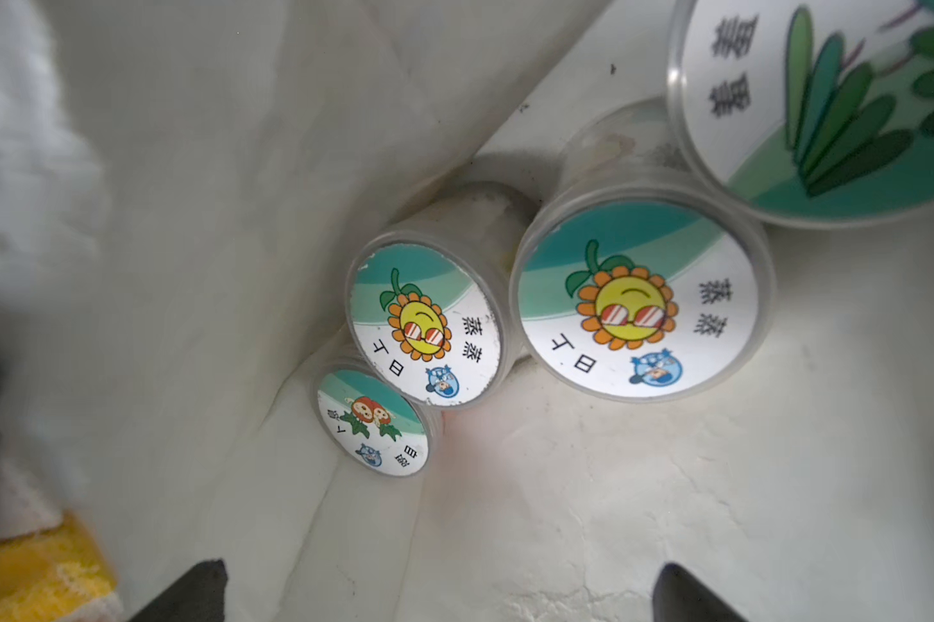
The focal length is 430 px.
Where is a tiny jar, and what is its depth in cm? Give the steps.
Position in the image: (373, 433)
Edges: (318, 383), (426, 462)
Size in pixels = sqrt((426 - 318)**2 + (462 - 383)**2) = 134 px
Real size ~ 7.5 cm
Depth = focal length * real size / size in pixels = 430 * 7.5 / 134 = 24.1 cm
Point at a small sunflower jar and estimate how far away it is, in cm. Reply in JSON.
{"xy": [424, 327], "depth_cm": 18.8}
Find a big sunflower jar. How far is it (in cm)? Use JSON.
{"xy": [641, 305], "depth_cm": 14.6}
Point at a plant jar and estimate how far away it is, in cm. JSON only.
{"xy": [884, 84], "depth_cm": 9.6}
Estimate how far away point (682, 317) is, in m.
0.143
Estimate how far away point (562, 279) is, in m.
0.152
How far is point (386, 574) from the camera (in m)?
0.245
